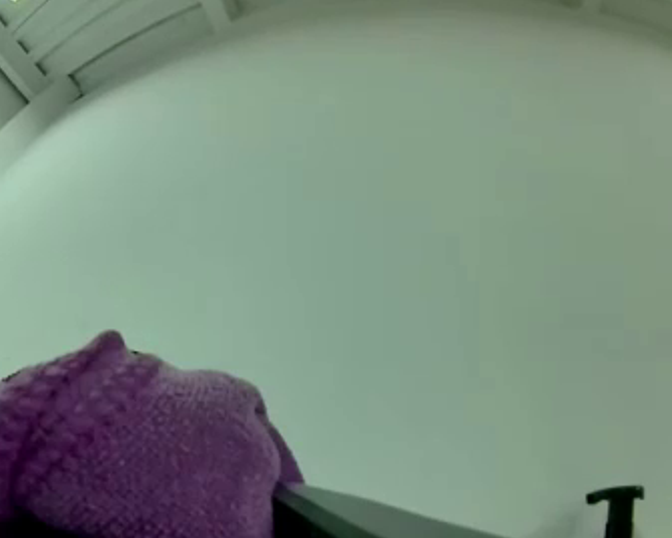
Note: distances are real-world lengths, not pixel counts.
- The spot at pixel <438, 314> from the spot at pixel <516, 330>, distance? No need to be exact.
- Best guess: 8 cm.
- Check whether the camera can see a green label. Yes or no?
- No
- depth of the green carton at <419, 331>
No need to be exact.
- I can't see the green carton here.
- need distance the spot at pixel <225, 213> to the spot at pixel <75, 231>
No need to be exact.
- My estimate is 39 cm.
